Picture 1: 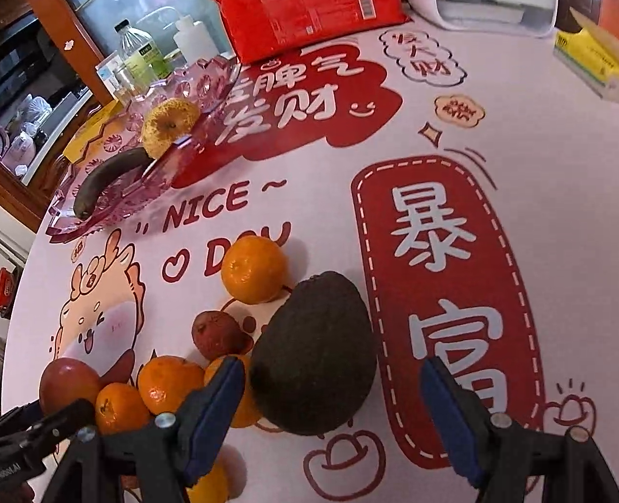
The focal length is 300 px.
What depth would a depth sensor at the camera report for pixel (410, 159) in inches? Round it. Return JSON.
{"estimate_in": 8}

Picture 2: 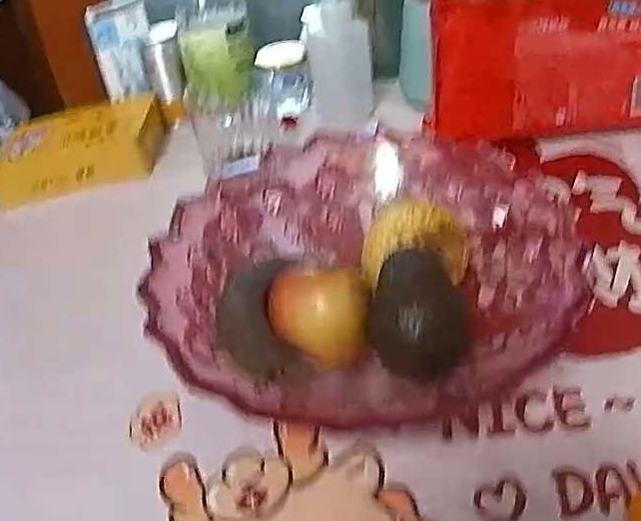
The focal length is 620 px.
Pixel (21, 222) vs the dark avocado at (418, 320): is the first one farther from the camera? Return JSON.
{"estimate": true}

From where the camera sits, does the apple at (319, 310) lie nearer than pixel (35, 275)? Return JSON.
{"estimate": true}

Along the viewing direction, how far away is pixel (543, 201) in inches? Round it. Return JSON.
{"estimate_in": 16}

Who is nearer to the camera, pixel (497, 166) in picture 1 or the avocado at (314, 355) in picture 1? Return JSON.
{"estimate": "avocado at (314, 355) in picture 1"}

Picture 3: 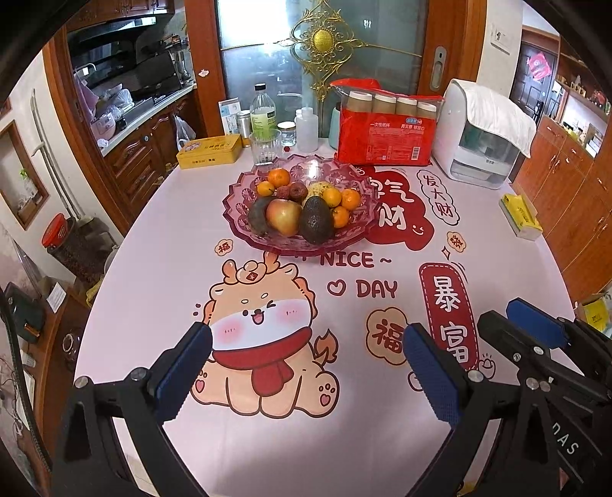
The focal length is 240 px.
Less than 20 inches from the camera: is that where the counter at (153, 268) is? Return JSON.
{"estimate": true}

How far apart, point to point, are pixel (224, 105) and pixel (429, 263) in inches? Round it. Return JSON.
{"estimate_in": 28}

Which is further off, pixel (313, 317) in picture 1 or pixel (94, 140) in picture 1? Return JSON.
{"estimate": "pixel (94, 140) in picture 1"}

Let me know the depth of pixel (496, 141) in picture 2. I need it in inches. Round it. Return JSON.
{"estimate_in": 23}

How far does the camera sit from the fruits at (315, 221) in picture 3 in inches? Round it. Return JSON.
{"estimate_in": 14}

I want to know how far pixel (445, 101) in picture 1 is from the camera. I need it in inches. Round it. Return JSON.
{"estimate_in": 10}

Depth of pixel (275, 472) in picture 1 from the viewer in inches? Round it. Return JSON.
{"estimate_in": 5}

